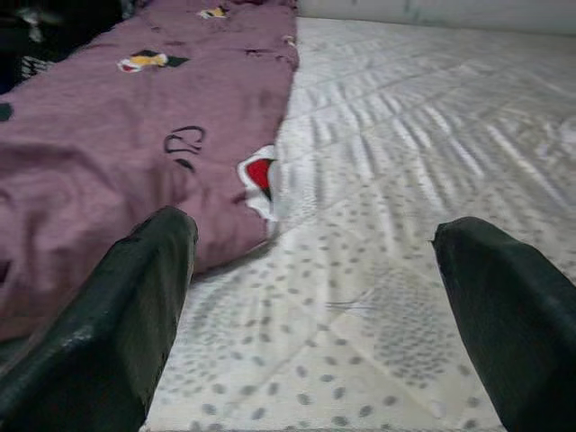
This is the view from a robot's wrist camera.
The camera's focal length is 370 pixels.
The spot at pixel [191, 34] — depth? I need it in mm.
Somewhere near 861 mm.

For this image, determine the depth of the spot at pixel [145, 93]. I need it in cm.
It's 56.2 cm away.

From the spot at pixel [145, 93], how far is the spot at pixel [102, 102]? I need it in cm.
It's about 6.4 cm.

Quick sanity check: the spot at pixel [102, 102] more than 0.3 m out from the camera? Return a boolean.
True

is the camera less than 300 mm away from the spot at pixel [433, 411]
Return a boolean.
True

